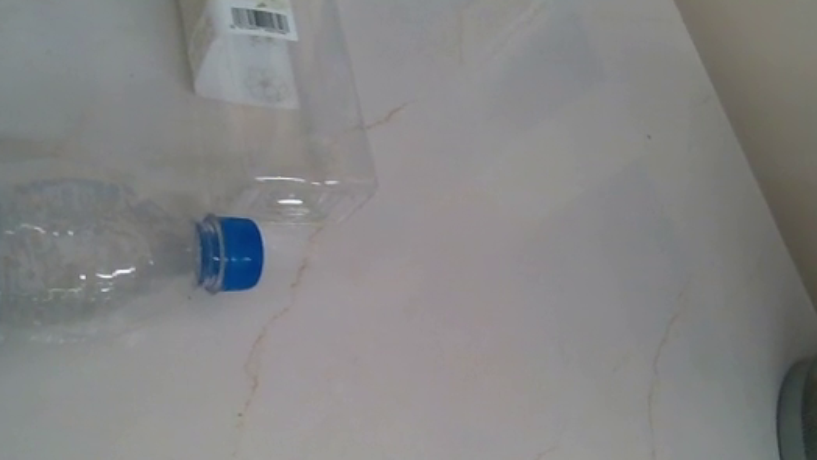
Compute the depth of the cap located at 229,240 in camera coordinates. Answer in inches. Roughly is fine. 9 inches
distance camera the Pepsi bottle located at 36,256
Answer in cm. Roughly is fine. 19 centimeters
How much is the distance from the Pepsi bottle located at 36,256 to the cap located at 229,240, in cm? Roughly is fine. 7 centimeters
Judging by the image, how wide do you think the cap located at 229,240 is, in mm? 24 millimeters
